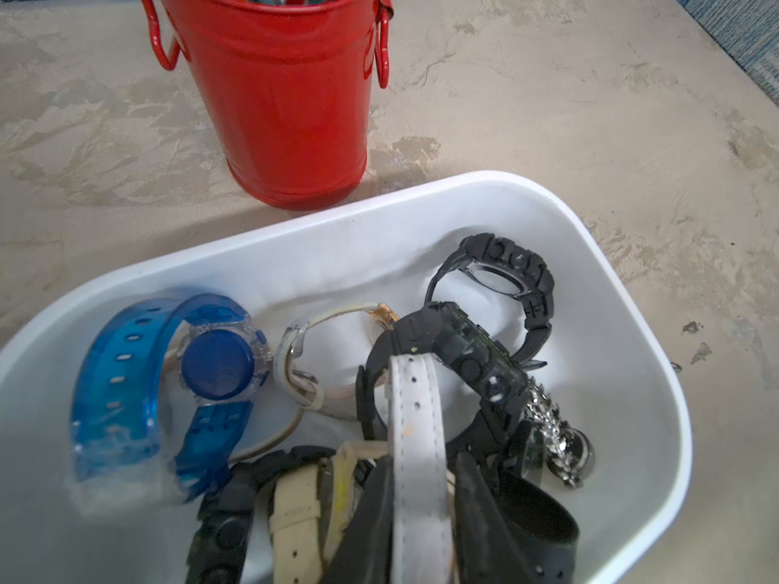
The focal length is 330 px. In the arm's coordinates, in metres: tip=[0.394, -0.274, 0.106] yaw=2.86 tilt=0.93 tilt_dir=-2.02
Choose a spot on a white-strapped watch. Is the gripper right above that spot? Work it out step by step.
White-strapped watch: pixel (415, 429)
Going straight down, the gripper lands at: (427, 468)
Offset right in the picture: about -0.007 m
Offset up in the picture: about 0.008 m
Picture right, in the arm's axes = (cos(yaw), sin(yaw)) = (cos(2.86), sin(2.86)) = (-0.961, 0.278)
Picture up, in the arm's axes = (-sin(yaw), cos(yaw)) = (-0.278, -0.961)
Move = offset right * picture right + offset up * picture up = -0.007 * (-0.961, 0.278) + 0.008 * (-0.278, -0.961) = (0.005, -0.010) m
Goal = tip + move = (0.394, -0.274) + (0.005, -0.010) = (0.399, -0.284) m
Length of the move = sqrt(0.005^2 + (-0.010)^2) = 0.011 m
Lined up (within 0.02 m)? 0.011 < 0.02, so yes
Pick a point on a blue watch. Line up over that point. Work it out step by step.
Blue watch: pixel (218, 358)
Going straight down, the gripper lands at: (427, 468)
Offset right in the picture: about -0.081 m
Offset up in the picture: about 0.039 m
Picture right, in the arm's axes = (cos(yaw), sin(yaw)) = (cos(2.86), sin(2.86)) = (-0.961, 0.278)
Picture up, in the arm's axes = (-sin(yaw), cos(yaw)) = (-0.278, -0.961)
Move = offset right * picture right + offset up * picture up = -0.081 * (-0.961, 0.278) + 0.039 * (-0.278, -0.961) = (0.067, -0.060) m
Goal = tip + move = (0.394, -0.274) + (0.067, -0.060) = (0.461, -0.334) m
Length of the move = sqrt(0.067^2 + (-0.060)^2) = 0.090 m
Lined up to begin with (within 0.02 m)? 0.090 >= 0.02, so no
